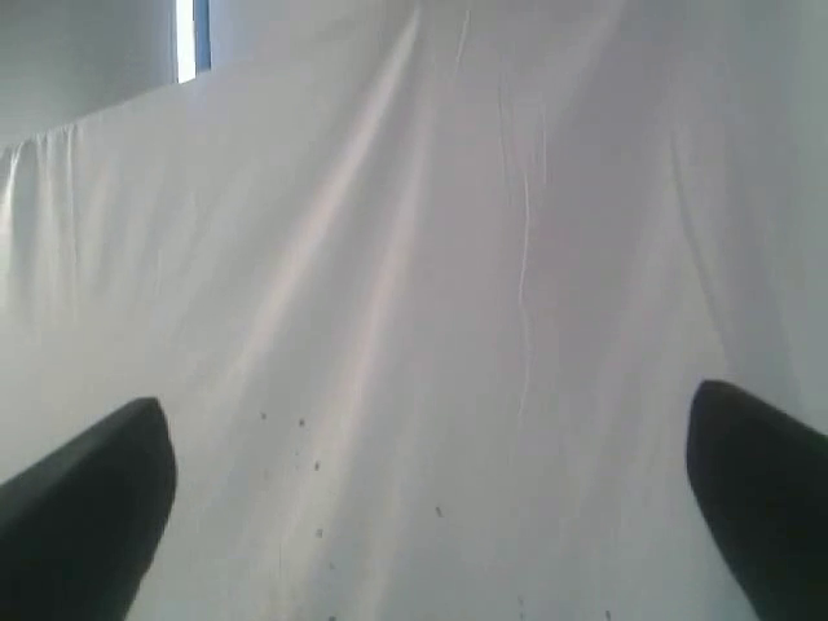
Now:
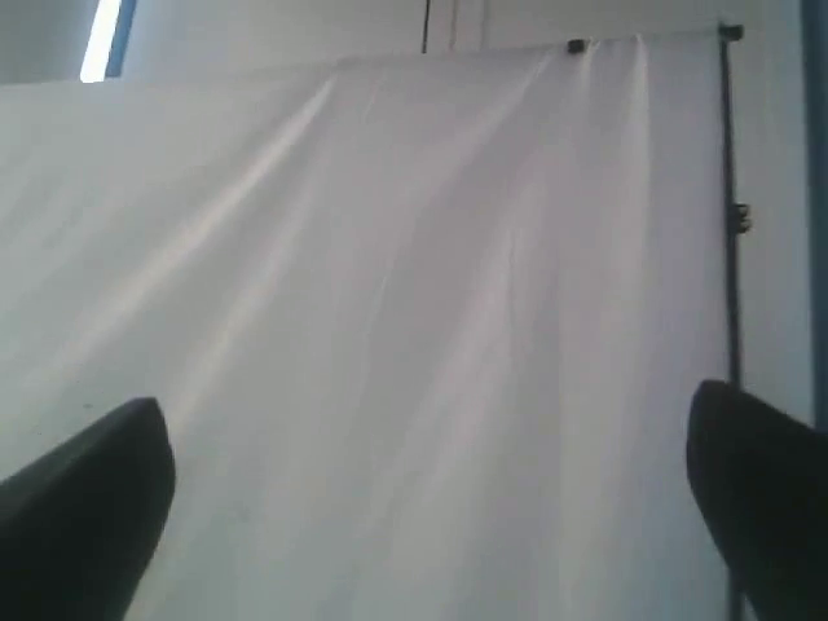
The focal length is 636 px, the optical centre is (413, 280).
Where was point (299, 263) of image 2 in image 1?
[425, 233]
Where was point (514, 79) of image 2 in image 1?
out of view
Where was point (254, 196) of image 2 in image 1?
[359, 167]
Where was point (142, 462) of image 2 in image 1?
on the gripper
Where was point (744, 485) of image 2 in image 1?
on the gripper
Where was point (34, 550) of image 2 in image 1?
on the gripper
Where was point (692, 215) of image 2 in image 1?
out of view
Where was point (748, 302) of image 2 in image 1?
out of view
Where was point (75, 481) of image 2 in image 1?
on the gripper
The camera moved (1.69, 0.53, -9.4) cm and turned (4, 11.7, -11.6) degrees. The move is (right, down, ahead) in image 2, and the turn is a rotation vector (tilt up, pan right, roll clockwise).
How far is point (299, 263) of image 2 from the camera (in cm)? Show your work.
Match in image 1: (425, 233)
Lens distortion: small
Corrected for the turn = (425, 233) rotated by (-4, -11.7, 11.6) degrees = (300, 267)
Parallax in y = 267 - 263 = 4 px, too small to triangulate
Depth ≈ 54.7 cm
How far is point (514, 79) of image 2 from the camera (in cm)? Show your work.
Match in image 1: out of view, so can't triangulate
Depth ≈ 58.9 cm
